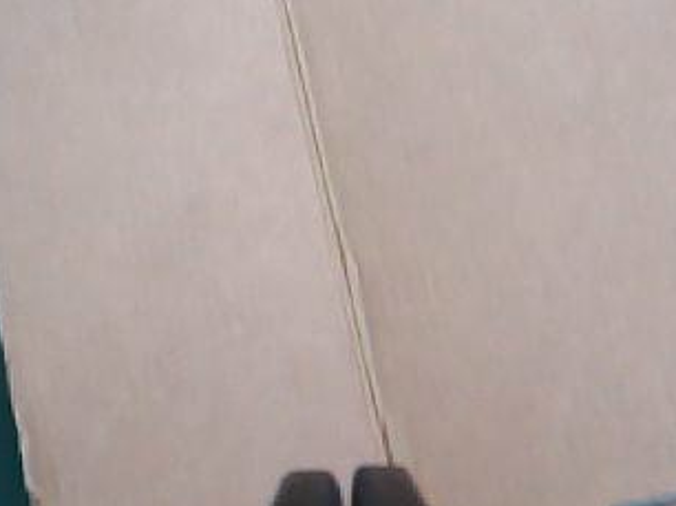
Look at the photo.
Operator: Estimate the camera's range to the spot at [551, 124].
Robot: It's about 29.8 cm away.
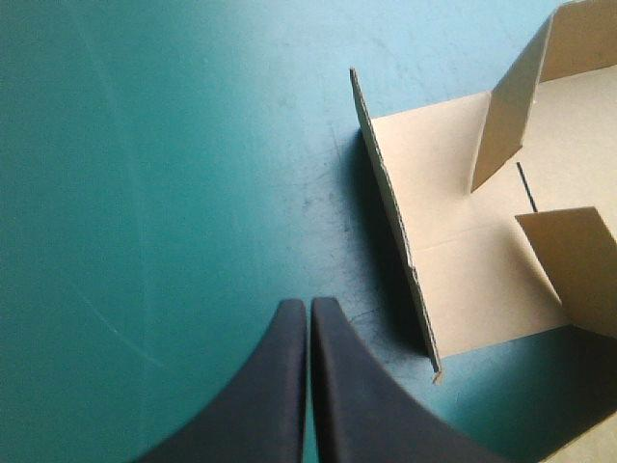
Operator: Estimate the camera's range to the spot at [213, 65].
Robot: It's about 34.0 cm away.
